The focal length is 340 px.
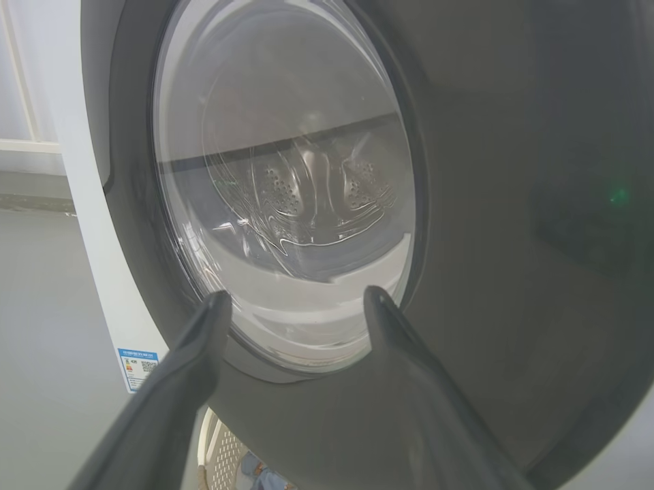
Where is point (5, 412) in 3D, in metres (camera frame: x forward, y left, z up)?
(0.493, 0.521, -0.274)

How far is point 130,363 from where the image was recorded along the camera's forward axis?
497mm

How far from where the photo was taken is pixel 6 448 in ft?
1.466

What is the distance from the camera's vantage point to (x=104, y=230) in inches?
15.17

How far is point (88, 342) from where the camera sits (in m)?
0.641

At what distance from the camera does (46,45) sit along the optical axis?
11.71 inches

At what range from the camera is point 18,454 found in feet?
1.454

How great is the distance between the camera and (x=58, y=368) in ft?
1.894

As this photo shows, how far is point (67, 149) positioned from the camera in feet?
1.117

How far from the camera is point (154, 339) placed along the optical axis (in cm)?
47.5
